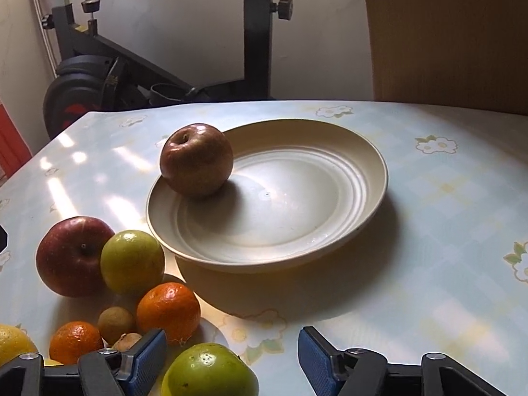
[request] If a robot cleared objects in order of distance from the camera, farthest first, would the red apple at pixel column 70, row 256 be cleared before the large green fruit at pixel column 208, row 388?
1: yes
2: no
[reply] 1
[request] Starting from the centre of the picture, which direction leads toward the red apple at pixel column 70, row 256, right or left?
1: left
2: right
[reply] 1
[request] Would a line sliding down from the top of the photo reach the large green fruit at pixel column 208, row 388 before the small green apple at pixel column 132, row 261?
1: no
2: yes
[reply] 1
